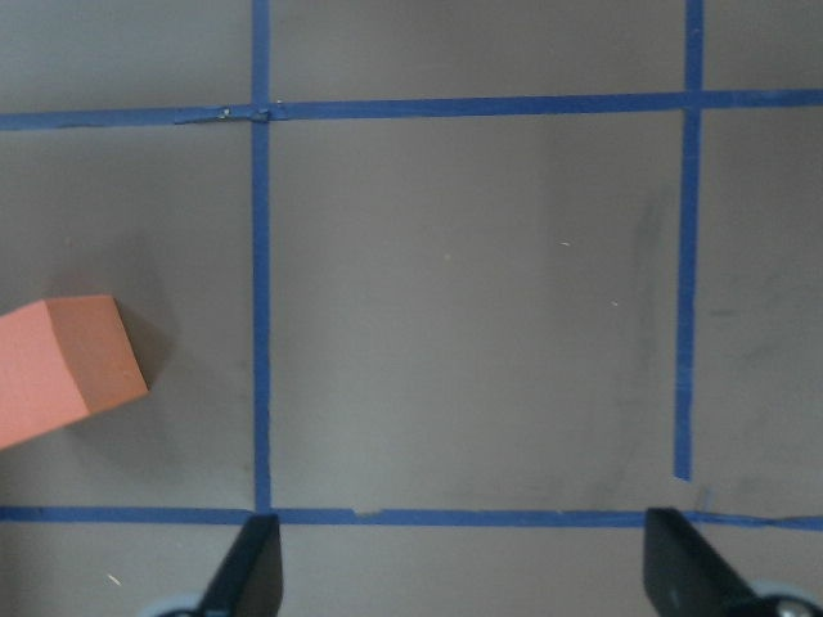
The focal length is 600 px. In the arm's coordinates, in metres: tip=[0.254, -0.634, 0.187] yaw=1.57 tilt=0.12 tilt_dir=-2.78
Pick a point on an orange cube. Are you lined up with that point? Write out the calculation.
Orange cube: at (70, 366)
Where the gripper would land: (452, 412)
Offset right in the picture ~ -0.191 m
Offset up in the picture ~ 0.035 m
Picture right, in the arm's axes = (cos(yaw), sin(yaw)) = (cos(1.57), sin(1.57)) = (0.001, 1.000)
Picture up, in the arm's axes = (-sin(yaw), cos(yaw)) = (-1.000, 0.001)
Move = offset right * picture right + offset up * picture up = -0.191 * (0.001, 1.000) + 0.035 * (-1.000, 0.001) = (-0.035, -0.191) m
New position = tip + move = (0.254, -0.634) + (-0.035, -0.191) = (0.219, -0.825) m
Length of the move = sqrt((-0.035)**2 + (-0.191)**2) = 0.194 m
Lined up (within 0.02 m)? 0.194 >= 0.02, so no
